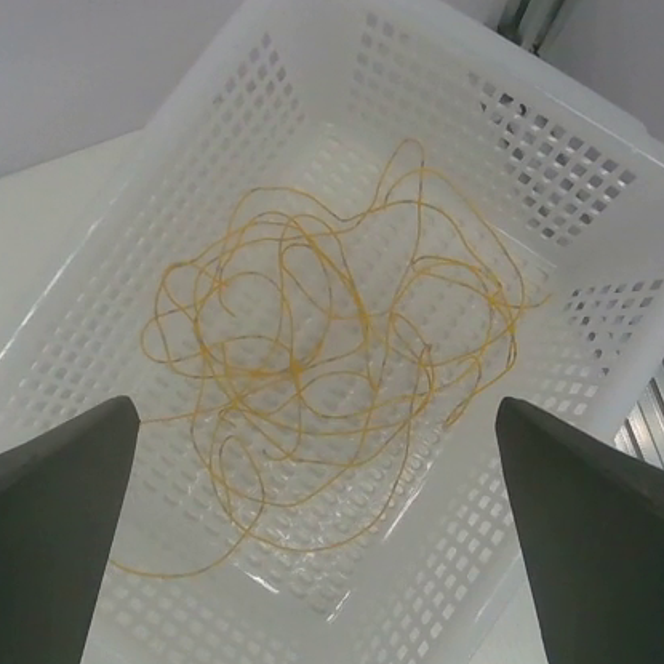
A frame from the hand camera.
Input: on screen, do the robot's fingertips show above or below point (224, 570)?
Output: above
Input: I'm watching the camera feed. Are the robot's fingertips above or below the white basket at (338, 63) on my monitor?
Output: below
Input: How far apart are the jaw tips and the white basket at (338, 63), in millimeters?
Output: 298mm
